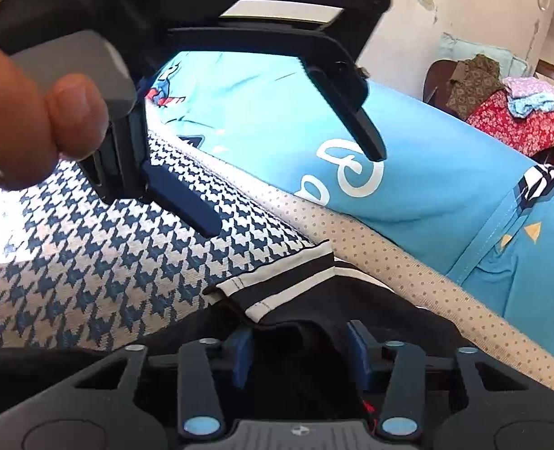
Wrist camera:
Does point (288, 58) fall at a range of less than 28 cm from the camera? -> No
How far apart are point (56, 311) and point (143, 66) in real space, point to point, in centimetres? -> 14.8 cm
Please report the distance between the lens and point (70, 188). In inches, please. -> 11.1 in
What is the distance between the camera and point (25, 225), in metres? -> 0.216 m
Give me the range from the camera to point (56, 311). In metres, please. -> 0.165 m
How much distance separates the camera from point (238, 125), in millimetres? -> 416 mm
